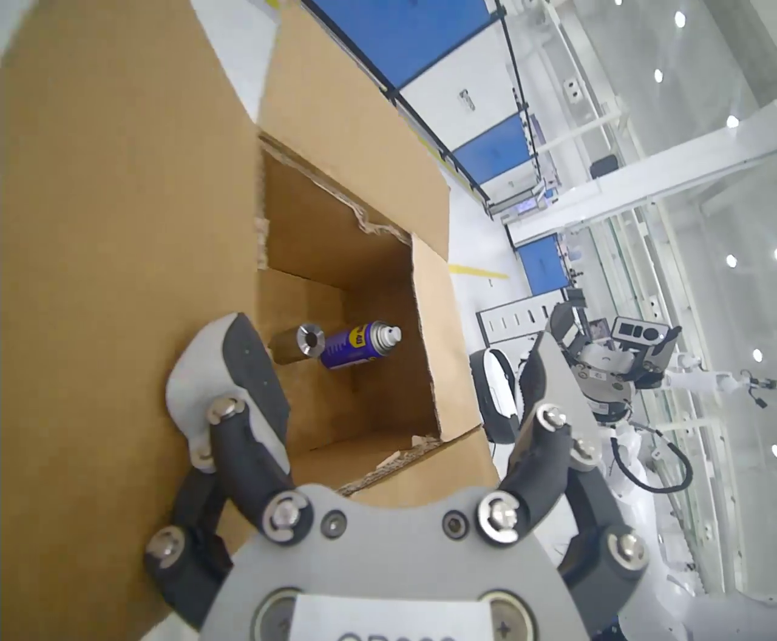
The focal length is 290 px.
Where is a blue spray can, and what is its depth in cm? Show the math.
Position in the image: (362, 343)
Endpoints: (356, 327), (365, 362)
Size in pixels = √((365 - 356)² + (362 - 327)²) = 36 px
Real size ≈ 4.3 cm
Depth = focal length × real size / size in pixels = 290 × 4.3 / 36 = 34.6 cm
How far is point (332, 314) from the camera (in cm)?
42.2
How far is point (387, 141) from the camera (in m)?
0.300
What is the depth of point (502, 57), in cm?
248.7
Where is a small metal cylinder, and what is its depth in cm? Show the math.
Position in the image: (303, 341)
Endpoints: (293, 327), (300, 360)
Size in pixels = √((300 - 293)² + (360 - 327)²) = 34 px
Real size ≈ 3.6 cm
Depth = focal length × real size / size in pixels = 290 × 3.6 / 34 = 30.7 cm
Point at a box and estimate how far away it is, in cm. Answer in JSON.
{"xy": [343, 217], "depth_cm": 28.1}
